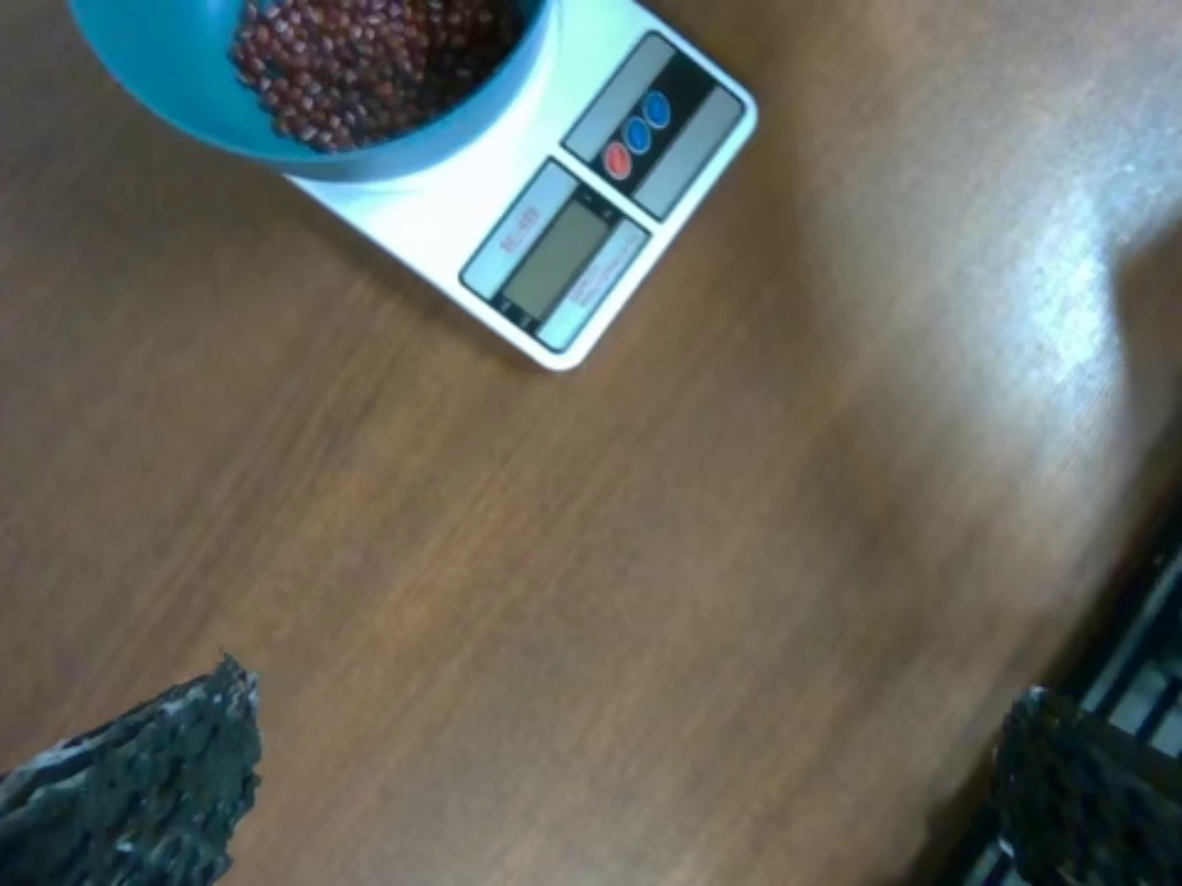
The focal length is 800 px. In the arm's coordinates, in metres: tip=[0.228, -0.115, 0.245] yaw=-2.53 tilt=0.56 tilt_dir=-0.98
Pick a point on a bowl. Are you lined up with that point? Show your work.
Bowl: at (156, 38)
Going straight down, the gripper lands at: (629, 580)
Offset right in the picture: about -0.174 m
Offset up in the picture: about 0.196 m
Picture right, in the arm's axes = (cos(yaw), sin(yaw)) = (cos(-2.53), sin(-2.53)) = (-0.819, -0.574)
Picture up, in the arm's axes = (-sin(yaw), cos(yaw)) = (0.574, -0.819)
Move = offset right * picture right + offset up * picture up = -0.174 * (-0.819, -0.574) + 0.196 * (0.574, -0.819) = (0.255, -0.061) m
Target = tip + move = (0.228, -0.115) + (0.255, -0.061) = (0.483, -0.176) m
Distance to move = sqrt(0.255^2 + (-0.061)^2) = 0.262 m
Lined up (within 0.02 m)? 0.262 >= 0.02, so no
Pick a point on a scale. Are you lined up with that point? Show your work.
Scale: at (533, 225)
Going straight down, the gripper lands at: (629, 580)
Offset right in the picture: about -0.043 m
Offset up in the picture: about 0.151 m
Picture right, in the arm's axes = (cos(yaw), sin(yaw)) = (cos(-2.53), sin(-2.53)) = (-0.819, -0.574)
Picture up, in the arm's axes = (-sin(yaw), cos(yaw)) = (0.574, -0.819)
Move = offset right * picture right + offset up * picture up = -0.043 * (-0.819, -0.574) + 0.151 * (0.574, -0.819) = (0.122, -0.099) m
Target = tip + move = (0.228, -0.115) + (0.122, -0.099) = (0.350, -0.214) m
Distance to move = sqrt(0.122^2 + (-0.099)^2) = 0.157 m
Lined up (within 0.02 m)? 0.157 >= 0.02, so no
